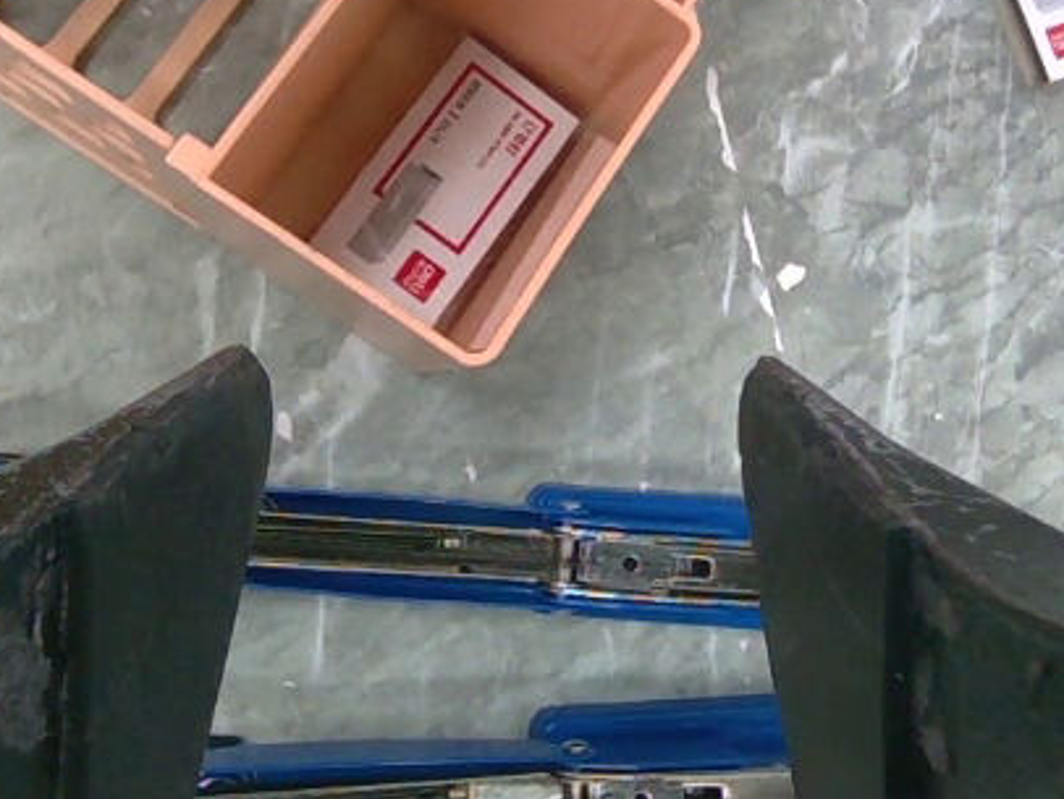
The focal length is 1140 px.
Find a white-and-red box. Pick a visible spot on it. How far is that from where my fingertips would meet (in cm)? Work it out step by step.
Where the fingertips would meet: pixel (501, 372), depth ≈ 14.9 cm
White-and-red box: pixel (462, 166), depth ≈ 28.7 cm
Forward = object depth - fingertip depth = 28.7 - 14.9 = 13.8 cm
Right of the fingertips ≈ -1.6 cm
Down from the fingertips ≈ -3.6 cm
Total distance = sqrt(forward^2 + right^2 + down^2) = sqrt(13.8^2 + (-1.6)^2 + (-3.6)^2) = 14.4 cm
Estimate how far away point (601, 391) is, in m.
0.306
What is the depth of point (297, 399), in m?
0.287
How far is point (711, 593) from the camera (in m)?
0.279
